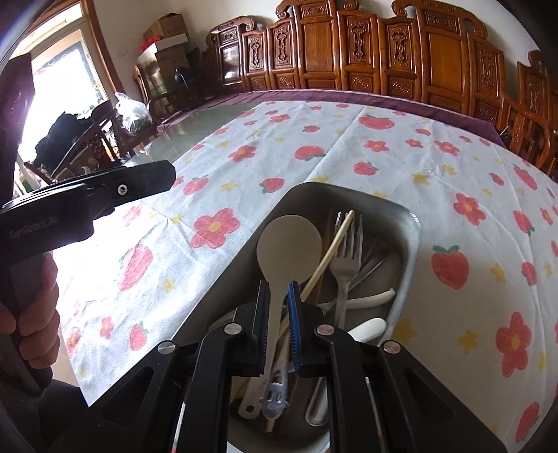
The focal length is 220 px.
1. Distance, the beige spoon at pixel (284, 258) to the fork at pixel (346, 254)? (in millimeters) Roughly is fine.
approx. 53 millimetres
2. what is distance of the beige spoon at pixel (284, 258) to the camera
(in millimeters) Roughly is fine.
approx. 171 millimetres
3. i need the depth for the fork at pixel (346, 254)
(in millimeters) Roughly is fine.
approx. 175 millimetres
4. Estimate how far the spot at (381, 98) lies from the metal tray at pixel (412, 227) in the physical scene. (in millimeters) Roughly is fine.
approx. 986 millimetres
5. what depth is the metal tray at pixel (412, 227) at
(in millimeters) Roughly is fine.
approx. 150 millimetres
